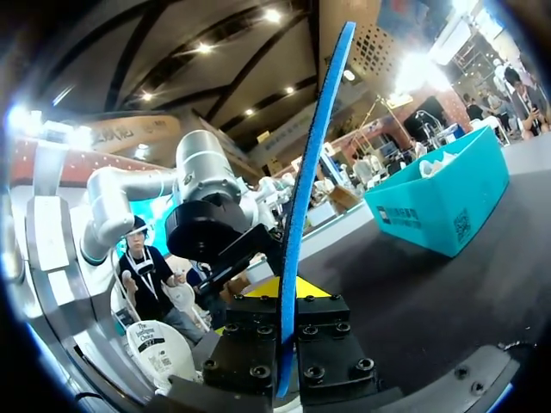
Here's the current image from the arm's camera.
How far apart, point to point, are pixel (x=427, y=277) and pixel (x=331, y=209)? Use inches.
I get 45.5 in.
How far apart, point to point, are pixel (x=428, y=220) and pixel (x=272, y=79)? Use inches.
I get 262.8 in.
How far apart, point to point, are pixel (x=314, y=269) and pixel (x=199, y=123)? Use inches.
I get 244.9 in.
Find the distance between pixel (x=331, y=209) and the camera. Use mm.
1353 mm.
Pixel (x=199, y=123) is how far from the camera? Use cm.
Close to 501.6 cm.
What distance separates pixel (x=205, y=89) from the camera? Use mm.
Somewhere near 4238 mm.
